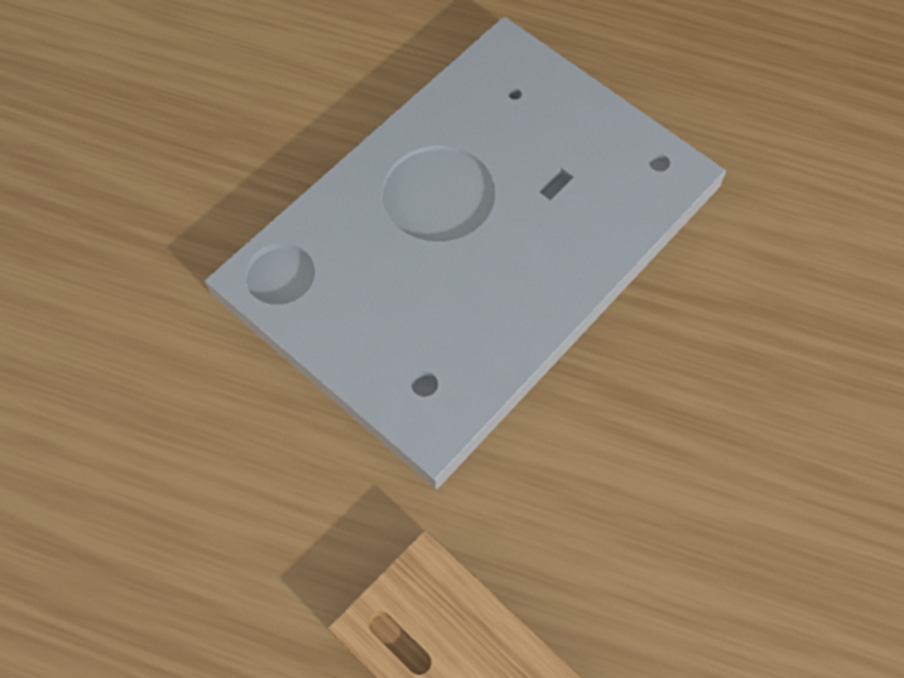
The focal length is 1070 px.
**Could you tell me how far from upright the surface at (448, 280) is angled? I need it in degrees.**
90°

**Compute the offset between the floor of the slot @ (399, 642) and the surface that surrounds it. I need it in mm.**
8 mm

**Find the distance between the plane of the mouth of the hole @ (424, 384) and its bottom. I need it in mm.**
7 mm

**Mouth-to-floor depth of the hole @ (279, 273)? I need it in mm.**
5 mm

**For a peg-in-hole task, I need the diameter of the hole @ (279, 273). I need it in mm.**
30 mm

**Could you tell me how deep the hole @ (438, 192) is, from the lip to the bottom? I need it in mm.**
3 mm

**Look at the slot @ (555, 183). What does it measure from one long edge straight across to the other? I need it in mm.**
8 mm

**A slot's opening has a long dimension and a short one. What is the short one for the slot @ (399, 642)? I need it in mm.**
9 mm

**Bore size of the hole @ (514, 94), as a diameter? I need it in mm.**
6 mm

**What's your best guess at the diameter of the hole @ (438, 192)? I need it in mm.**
50 mm

